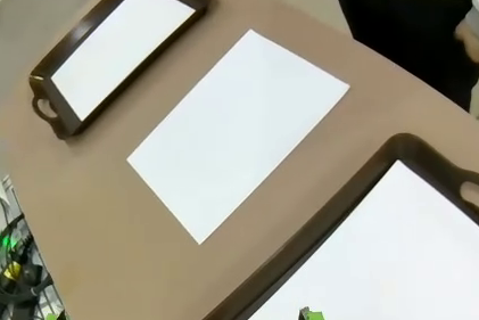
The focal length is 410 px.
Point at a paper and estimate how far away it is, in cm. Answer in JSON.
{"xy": [254, 107], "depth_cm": 57.7}
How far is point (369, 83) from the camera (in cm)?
49.9
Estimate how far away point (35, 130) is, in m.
0.832
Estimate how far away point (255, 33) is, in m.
0.627
